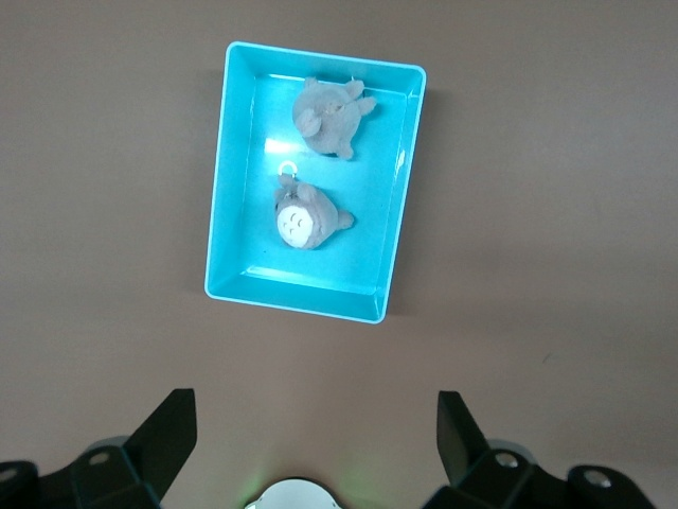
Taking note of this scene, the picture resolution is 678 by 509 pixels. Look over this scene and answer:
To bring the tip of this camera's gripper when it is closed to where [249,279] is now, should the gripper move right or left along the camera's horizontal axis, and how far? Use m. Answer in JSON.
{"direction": "left", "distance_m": 0.132}

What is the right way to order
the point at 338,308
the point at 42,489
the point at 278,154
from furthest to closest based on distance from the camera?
the point at 278,154 → the point at 338,308 → the point at 42,489

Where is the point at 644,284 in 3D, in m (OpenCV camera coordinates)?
(0.457, 0.039, 0.615)

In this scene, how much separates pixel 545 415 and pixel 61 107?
891 millimetres

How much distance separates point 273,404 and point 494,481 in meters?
0.633

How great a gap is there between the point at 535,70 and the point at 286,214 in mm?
401

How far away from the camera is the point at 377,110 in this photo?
1.940 feet

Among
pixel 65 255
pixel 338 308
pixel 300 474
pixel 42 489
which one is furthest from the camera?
pixel 300 474

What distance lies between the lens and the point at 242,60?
53.1cm

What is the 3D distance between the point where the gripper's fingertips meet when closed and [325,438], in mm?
576

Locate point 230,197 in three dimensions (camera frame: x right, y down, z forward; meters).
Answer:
(-0.156, -0.086, 0.573)

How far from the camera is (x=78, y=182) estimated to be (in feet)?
2.066

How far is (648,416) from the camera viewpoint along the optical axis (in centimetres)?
65.3

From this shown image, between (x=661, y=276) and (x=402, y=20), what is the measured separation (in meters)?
0.536

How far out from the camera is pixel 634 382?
0.644 m

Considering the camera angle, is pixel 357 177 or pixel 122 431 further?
pixel 122 431

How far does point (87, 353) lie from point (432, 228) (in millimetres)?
602

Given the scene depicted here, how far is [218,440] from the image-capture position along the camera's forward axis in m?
0.699

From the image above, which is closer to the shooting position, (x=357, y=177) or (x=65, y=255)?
(x=357, y=177)

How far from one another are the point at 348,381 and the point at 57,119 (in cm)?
60.2

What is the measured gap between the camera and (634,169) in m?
0.586

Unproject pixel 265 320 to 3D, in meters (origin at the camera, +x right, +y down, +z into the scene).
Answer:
(-0.123, 0.098, 0.655)

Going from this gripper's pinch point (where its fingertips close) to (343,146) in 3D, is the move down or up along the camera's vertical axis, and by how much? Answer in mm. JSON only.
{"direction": "up", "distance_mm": 214}

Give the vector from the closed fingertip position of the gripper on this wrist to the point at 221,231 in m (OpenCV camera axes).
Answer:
(-0.154, -0.100, 0.397)

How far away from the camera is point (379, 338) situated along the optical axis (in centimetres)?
65.1

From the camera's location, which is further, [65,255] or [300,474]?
[300,474]

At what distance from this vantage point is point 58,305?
2.192 ft
